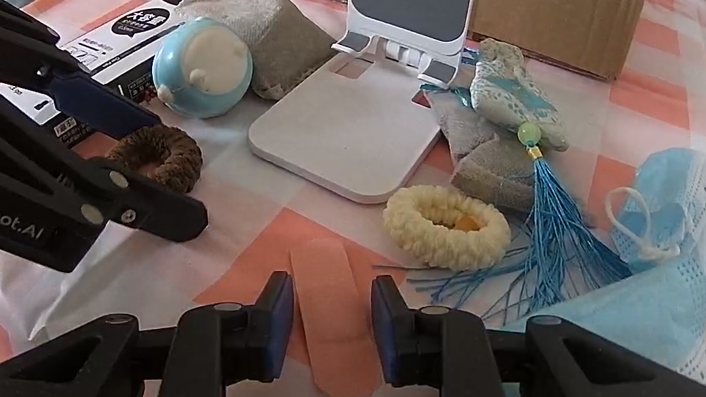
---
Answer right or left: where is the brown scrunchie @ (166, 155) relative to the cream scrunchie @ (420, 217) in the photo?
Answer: left
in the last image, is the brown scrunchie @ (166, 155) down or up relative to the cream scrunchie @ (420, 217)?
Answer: up
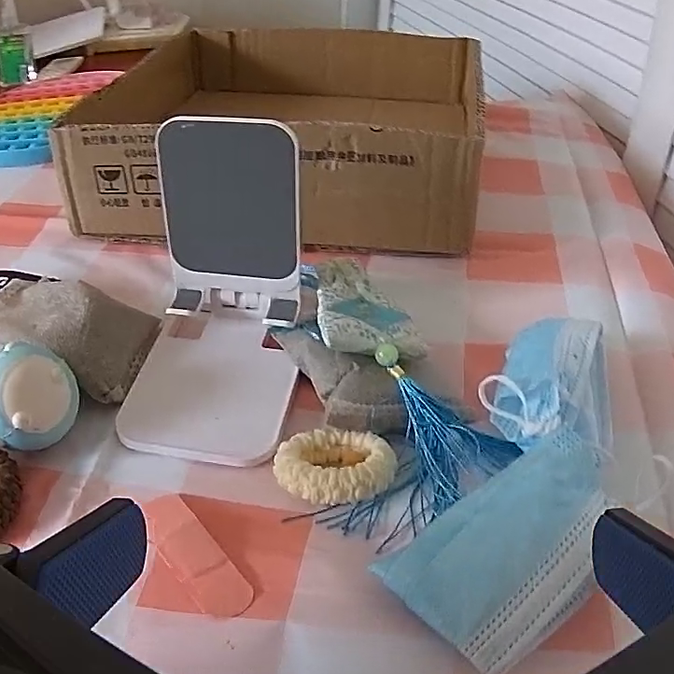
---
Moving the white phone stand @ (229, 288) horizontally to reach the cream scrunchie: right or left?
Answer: right
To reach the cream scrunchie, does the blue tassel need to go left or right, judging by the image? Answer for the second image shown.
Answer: left
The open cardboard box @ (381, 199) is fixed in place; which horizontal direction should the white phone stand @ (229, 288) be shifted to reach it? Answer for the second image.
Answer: right
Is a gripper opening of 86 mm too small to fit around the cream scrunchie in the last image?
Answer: no
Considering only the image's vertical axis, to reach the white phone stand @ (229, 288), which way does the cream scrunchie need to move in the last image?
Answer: up
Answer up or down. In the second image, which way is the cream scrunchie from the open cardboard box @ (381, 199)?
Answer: down
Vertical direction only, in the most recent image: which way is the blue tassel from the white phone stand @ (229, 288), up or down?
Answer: down
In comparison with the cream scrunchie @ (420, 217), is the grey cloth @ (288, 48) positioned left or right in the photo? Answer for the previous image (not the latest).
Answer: left
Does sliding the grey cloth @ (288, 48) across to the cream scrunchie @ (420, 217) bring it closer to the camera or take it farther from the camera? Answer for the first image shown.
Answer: closer
